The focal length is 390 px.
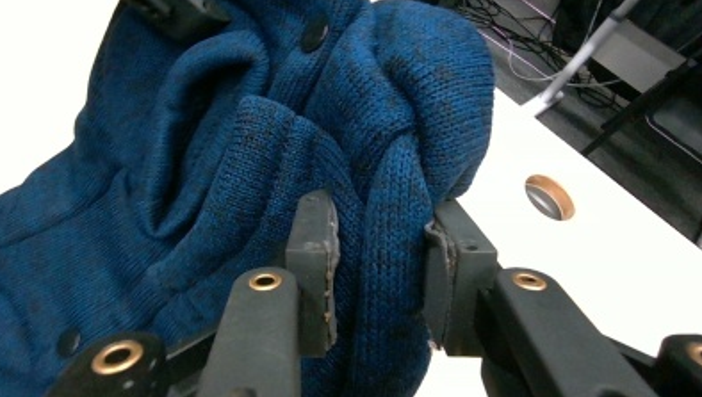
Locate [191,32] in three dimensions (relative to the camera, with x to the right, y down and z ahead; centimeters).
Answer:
(-5.1, -5.3, 12.2)

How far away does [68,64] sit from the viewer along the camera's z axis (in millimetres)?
283

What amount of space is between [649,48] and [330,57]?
67.41 inches

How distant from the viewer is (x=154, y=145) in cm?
13.9

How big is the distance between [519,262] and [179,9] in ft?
0.91

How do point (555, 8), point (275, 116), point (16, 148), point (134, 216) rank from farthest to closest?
point (555, 8) > point (16, 148) > point (134, 216) > point (275, 116)

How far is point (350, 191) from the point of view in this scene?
0.308 ft

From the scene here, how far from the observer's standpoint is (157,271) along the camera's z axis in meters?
0.13

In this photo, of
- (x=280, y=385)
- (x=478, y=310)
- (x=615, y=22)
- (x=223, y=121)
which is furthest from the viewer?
(x=615, y=22)

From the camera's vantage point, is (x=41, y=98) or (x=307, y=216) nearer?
(x=307, y=216)

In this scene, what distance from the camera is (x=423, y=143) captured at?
3.43 inches

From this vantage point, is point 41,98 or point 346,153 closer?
point 346,153

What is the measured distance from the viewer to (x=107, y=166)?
161mm

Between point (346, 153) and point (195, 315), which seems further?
point (195, 315)

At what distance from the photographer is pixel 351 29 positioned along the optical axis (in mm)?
99

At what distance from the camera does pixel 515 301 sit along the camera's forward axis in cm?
6.4

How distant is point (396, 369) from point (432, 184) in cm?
4.4

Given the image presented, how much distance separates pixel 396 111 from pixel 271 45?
0.213ft

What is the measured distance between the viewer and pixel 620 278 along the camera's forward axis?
1.045 feet

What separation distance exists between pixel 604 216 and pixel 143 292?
0.38 m

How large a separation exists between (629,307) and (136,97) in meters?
0.36

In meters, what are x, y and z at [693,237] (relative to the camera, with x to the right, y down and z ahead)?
(1.309, 0.150, 1.503)

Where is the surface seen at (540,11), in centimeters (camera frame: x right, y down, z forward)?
(100.0, -98.7, 205.3)
